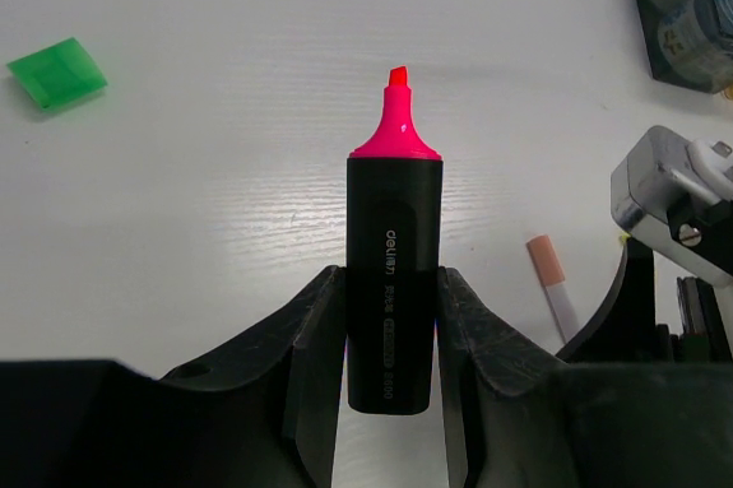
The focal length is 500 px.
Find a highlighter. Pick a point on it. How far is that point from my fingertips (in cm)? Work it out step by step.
Where the fingertips would meet: pixel (391, 277), depth: about 14.9 cm
Highlighter: pixel (391, 171), depth: about 13.4 cm
Forward = object depth - fingertip depth = 13.4 - 14.9 = -1.5 cm
Right of the fingertips: about 0.1 cm
Down from the fingertips: about -3.0 cm
Total distance = sqrt(forward^2 + right^2 + down^2) = sqrt((-1.5)^2 + 0.1^2 + (-3.0)^2) = 3.4 cm
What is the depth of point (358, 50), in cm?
30.2
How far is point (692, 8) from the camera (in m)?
0.374
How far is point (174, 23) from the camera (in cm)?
26.2
